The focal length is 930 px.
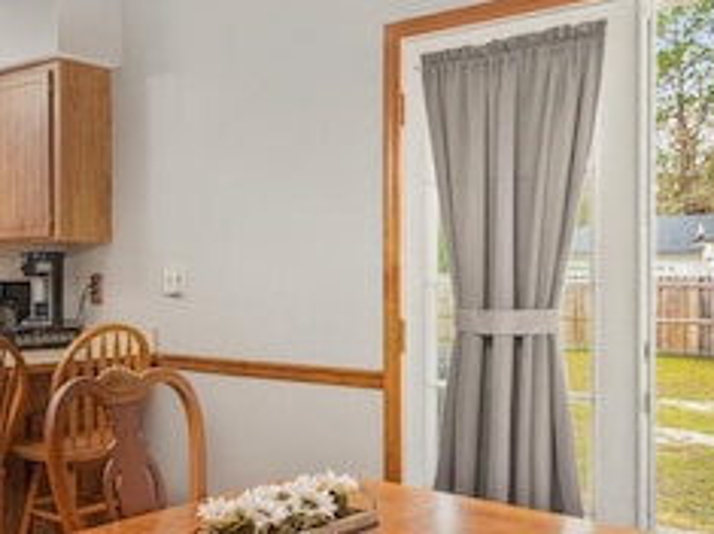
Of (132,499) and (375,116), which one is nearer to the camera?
(132,499)

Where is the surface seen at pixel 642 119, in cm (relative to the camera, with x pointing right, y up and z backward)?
(77, 41, -274)

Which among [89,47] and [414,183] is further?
[89,47]

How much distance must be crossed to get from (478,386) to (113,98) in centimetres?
214

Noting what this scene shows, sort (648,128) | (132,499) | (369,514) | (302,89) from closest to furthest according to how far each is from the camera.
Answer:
(369,514) < (132,499) < (648,128) < (302,89)

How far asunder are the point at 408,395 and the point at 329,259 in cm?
57

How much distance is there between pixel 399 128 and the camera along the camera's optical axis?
10.3 ft

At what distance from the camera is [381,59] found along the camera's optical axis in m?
3.19

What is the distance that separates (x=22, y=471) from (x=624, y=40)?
8.10ft

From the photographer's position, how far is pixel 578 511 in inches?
110

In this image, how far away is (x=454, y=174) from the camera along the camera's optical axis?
117 inches

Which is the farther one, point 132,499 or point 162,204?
point 162,204

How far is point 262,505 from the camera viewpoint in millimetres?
1280

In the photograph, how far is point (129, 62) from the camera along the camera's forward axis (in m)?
3.97

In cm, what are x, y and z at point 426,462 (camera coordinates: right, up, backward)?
(21, -64, -309)

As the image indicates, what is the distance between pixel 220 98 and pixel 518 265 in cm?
144

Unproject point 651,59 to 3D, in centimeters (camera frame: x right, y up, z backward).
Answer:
(79, 57, -273)

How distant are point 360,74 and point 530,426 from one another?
131 centimetres

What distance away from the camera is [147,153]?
390 cm

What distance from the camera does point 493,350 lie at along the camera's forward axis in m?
2.87

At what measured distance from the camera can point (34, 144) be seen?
387 cm

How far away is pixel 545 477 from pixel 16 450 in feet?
5.78

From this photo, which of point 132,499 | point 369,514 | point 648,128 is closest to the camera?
point 369,514
